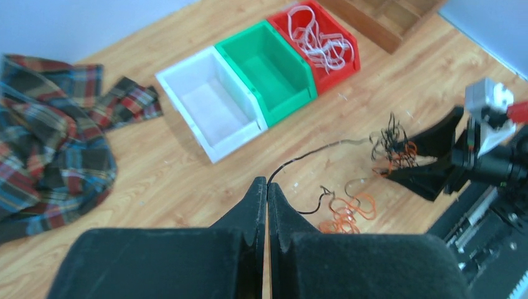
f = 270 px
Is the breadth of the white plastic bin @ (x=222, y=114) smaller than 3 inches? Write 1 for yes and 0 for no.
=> 0
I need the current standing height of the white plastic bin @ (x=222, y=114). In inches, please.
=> 3.0 inches
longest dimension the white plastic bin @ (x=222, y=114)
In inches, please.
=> 7.3 inches
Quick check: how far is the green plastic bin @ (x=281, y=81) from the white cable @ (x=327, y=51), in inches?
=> 4.4 inches
